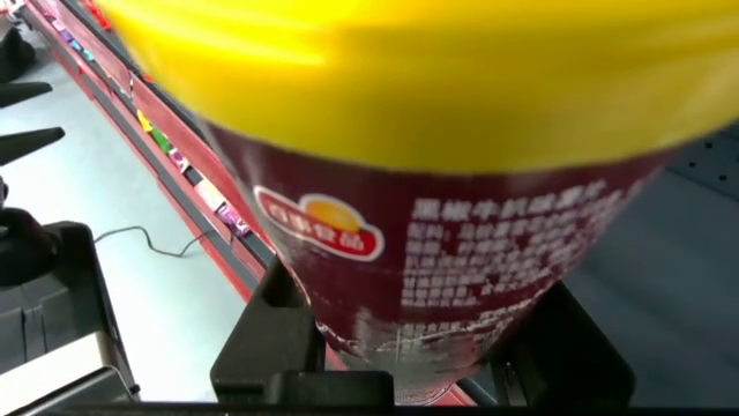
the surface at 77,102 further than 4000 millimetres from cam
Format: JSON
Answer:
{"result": false}
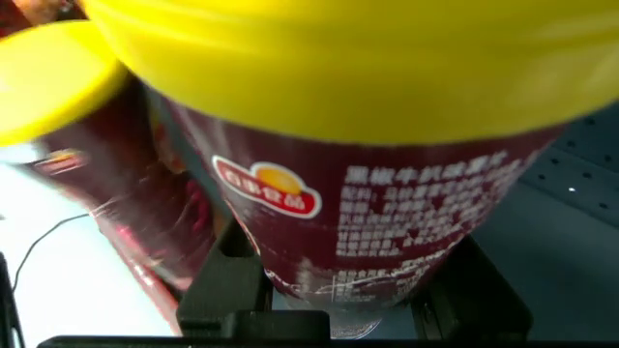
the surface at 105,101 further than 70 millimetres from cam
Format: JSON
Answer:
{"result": true}
